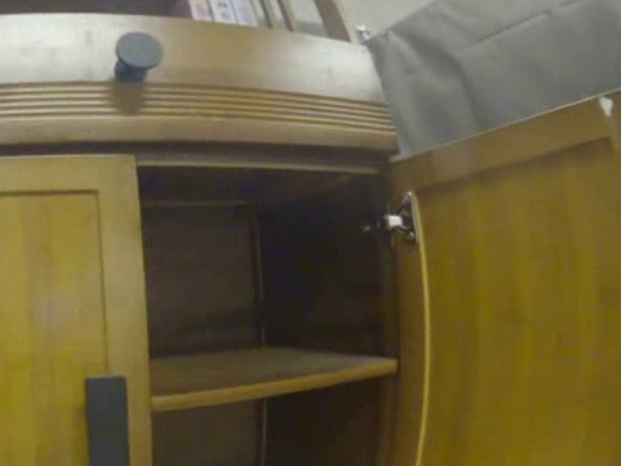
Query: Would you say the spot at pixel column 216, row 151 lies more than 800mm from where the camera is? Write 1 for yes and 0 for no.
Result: 0
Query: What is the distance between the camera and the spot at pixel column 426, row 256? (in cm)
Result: The spot at pixel column 426, row 256 sits about 48.8cm away.
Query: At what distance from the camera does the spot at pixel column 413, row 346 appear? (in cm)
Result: The depth is 49.4cm.
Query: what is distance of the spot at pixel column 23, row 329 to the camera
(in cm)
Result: 31.4cm from the camera.
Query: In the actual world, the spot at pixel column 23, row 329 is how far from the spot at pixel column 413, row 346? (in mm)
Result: 377mm or so.
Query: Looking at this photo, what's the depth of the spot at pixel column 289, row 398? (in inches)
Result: Its depth is about 28.9in.
